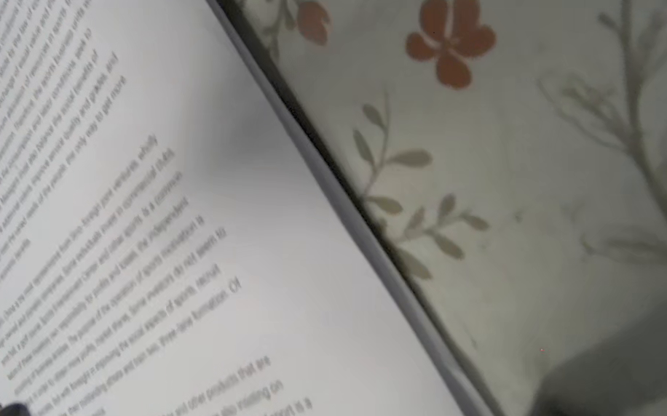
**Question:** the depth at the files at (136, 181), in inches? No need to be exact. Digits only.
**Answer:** 6

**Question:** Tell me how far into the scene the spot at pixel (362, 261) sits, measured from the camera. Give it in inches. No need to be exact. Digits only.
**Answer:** 5

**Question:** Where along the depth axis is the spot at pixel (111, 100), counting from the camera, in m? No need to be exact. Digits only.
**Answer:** 0.15

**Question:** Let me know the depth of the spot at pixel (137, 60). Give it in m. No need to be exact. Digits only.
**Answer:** 0.14

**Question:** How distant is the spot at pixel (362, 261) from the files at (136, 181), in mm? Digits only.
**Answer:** 77

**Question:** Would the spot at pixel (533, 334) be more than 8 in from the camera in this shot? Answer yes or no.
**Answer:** no

